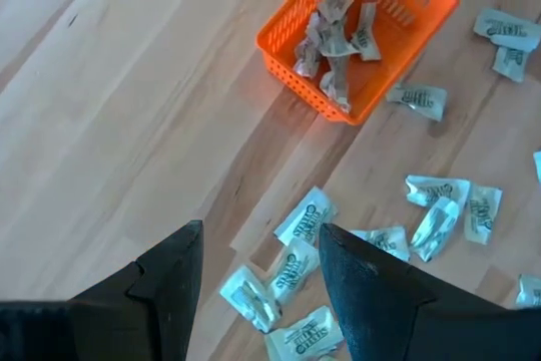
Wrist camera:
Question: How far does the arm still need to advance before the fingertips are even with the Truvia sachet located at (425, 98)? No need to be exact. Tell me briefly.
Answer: I'd say 24cm.

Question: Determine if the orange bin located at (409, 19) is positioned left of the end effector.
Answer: No

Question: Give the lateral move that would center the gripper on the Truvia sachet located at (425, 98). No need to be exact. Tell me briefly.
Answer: 18cm right, more or less.

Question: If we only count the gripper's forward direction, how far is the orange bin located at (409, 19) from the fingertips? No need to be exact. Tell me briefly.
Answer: About 26cm along the axis.

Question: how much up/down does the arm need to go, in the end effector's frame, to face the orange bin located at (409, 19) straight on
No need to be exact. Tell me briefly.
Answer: 10cm up in the tool frame.

